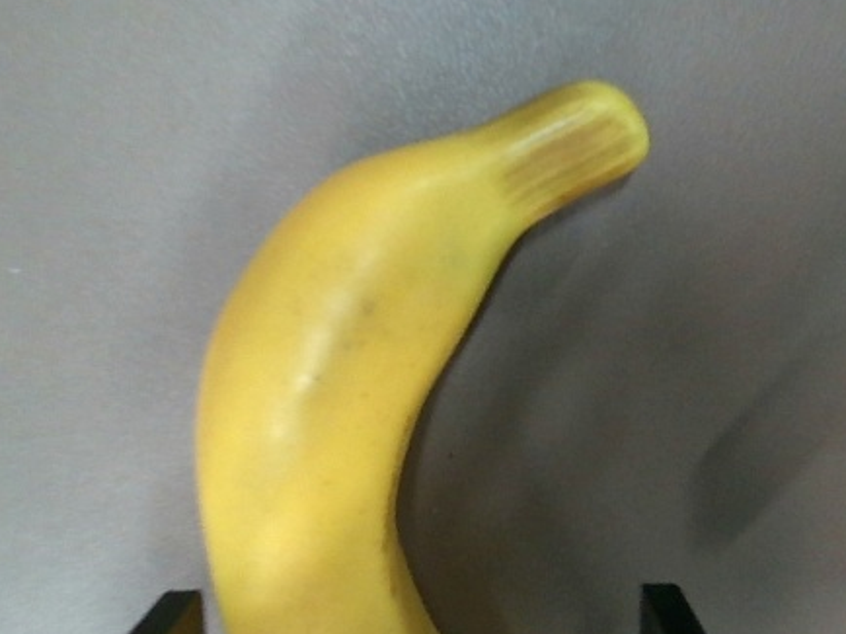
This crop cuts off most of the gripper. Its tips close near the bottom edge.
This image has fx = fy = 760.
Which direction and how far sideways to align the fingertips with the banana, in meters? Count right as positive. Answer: -0.009
